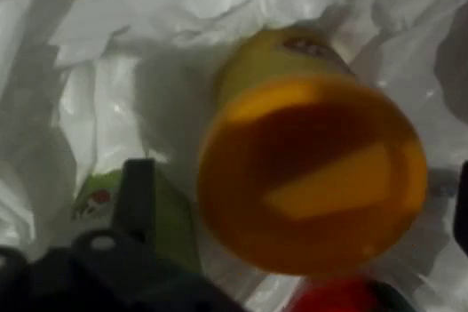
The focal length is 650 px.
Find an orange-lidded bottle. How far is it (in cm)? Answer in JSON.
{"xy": [300, 175], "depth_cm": 14.4}
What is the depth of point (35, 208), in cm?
17.6
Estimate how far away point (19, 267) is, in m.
0.11
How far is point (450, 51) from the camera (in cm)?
18.2
